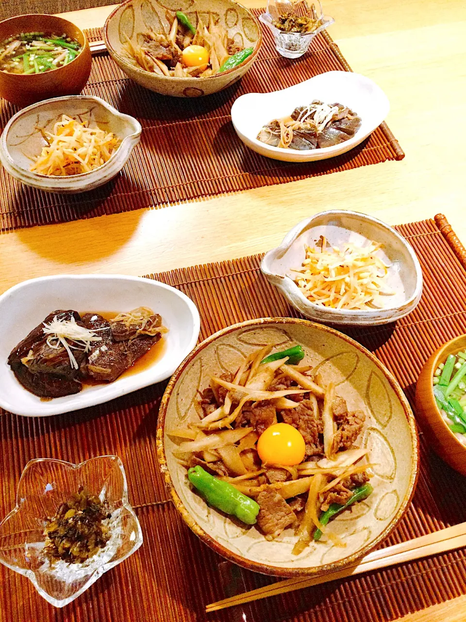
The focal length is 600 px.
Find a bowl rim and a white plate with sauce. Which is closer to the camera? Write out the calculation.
Bowl rim: at (218, 544), depth ≈ 43.1 cm
White plate with sauce: at (304, 95), depth ≈ 79.0 cm
Depths: 43.1 < 79.0
Closer to the camera: bowl rim
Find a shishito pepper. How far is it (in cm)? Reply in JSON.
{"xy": [224, 495], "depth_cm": 47.0}
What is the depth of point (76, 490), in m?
0.494
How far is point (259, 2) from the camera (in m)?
0.933
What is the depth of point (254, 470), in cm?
50.5
